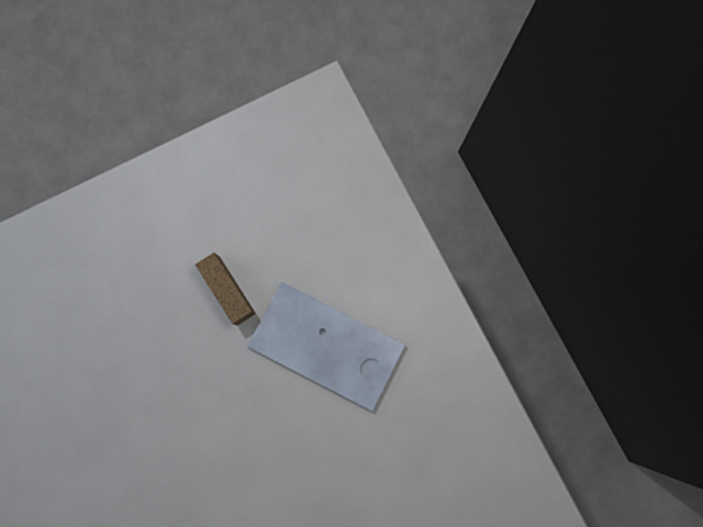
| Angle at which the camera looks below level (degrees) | 82° |
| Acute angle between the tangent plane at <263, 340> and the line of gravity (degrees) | 90° |
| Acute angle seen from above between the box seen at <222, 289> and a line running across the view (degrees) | 57° |
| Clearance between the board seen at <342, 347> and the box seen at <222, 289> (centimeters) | 1 cm |
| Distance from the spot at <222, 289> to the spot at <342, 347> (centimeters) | 15 cm |
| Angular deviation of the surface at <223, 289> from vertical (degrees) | 90° |
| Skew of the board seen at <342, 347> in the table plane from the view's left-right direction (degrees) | 27° |
